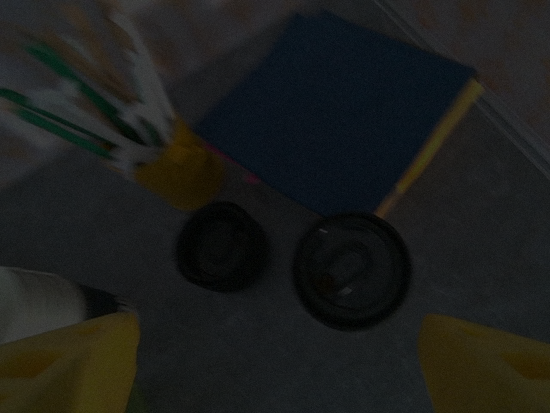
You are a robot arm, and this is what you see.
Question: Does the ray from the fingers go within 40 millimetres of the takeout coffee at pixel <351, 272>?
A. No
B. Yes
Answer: A

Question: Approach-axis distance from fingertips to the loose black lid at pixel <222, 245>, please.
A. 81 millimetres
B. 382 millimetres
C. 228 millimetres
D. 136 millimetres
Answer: C

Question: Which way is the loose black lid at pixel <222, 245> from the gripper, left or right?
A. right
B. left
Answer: B

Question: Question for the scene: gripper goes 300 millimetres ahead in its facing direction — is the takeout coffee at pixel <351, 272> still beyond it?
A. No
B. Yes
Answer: A

